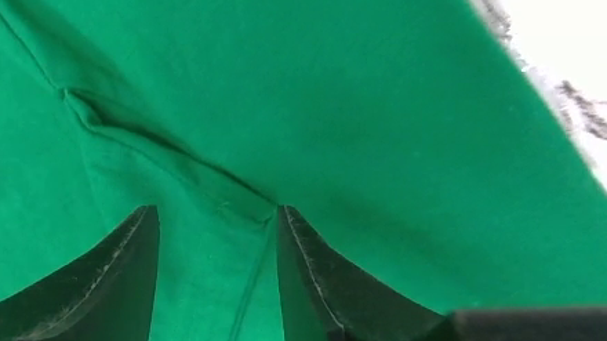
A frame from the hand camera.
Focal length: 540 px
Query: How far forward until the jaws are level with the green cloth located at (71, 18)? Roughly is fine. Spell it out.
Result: Seven centimetres.
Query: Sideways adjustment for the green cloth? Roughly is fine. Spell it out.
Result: Five centimetres left.
